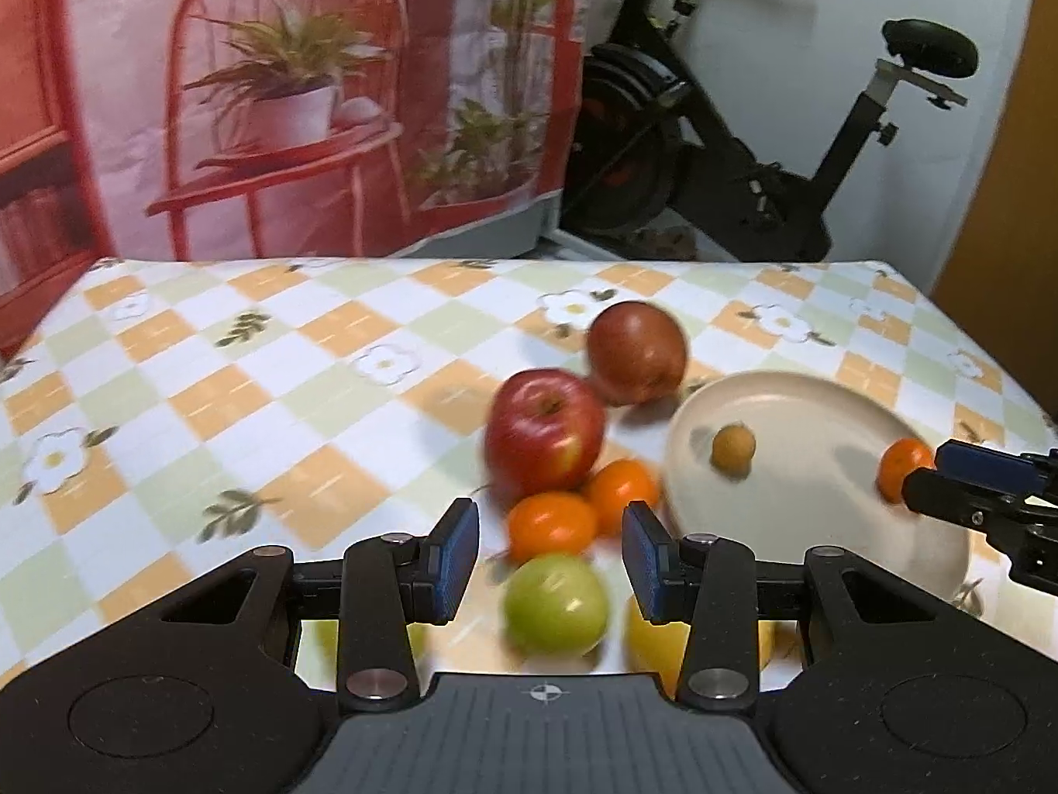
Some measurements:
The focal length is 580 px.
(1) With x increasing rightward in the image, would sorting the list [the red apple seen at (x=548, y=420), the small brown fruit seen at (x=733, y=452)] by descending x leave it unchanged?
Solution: no
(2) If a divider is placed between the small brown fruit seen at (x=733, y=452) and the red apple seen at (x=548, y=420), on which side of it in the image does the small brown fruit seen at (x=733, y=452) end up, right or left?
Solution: right
